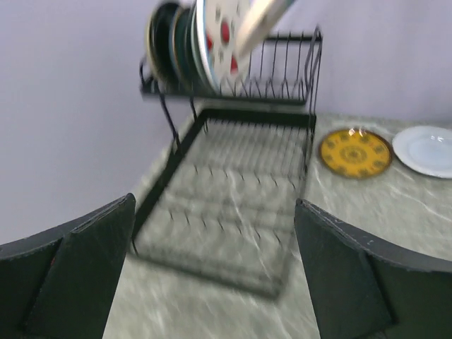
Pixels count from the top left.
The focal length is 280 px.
Measured along the approach axis, the fingertips are short of the rack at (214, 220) by 18.5 cm.
